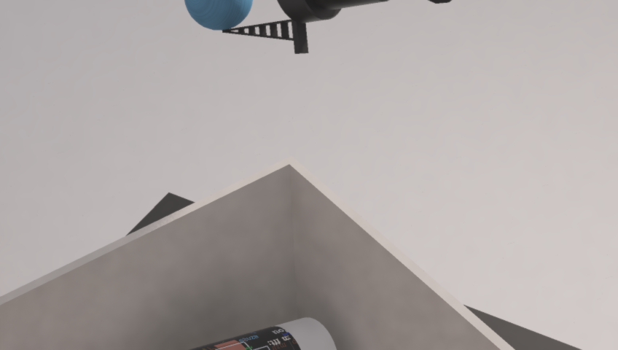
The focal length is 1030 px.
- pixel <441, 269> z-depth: 7.6 ft
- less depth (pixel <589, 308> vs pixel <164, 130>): Pixel <589, 308>
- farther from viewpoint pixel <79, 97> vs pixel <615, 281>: Pixel <79, 97>
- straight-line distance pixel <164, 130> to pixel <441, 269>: 2.8 ft
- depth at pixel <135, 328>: 3.1 ft
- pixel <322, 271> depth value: 3.3 ft
